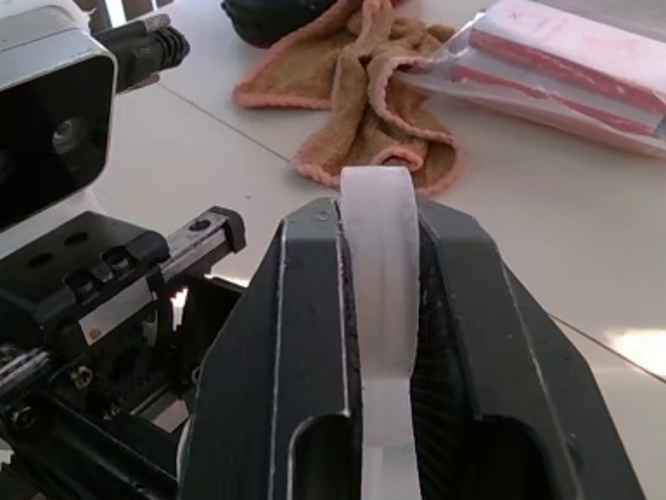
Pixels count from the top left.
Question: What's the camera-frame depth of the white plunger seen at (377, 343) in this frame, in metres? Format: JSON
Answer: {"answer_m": 0.086}

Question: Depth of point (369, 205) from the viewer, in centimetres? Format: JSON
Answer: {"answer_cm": 8.9}

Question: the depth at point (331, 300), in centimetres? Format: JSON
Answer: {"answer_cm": 7.1}

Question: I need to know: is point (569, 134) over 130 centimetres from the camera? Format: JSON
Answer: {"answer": false}

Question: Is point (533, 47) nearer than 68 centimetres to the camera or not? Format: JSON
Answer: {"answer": true}

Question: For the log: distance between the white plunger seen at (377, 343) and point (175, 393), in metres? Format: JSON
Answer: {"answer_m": 0.099}

